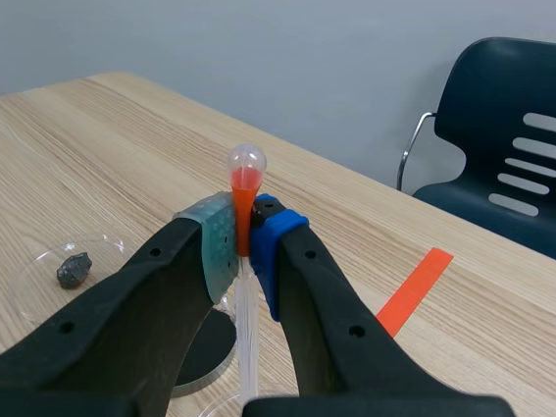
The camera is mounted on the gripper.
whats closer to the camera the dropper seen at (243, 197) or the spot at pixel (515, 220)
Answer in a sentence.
Of the dropper seen at (243, 197) and the spot at pixel (515, 220), the lower depth value goes to the dropper seen at (243, 197).
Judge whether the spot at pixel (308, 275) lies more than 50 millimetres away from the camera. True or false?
True.
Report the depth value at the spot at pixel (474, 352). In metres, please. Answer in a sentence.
The distance from the camera to the spot at pixel (474, 352) is 0.270 metres.
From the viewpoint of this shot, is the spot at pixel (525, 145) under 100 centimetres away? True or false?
True.
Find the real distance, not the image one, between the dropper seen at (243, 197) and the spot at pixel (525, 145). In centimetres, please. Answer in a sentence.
The dropper seen at (243, 197) and the spot at pixel (525, 145) sit about 86.5 centimetres from each other.
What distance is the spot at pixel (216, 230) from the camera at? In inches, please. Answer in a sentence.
Measured from the camera, the spot at pixel (216, 230) is 4.2 inches away.
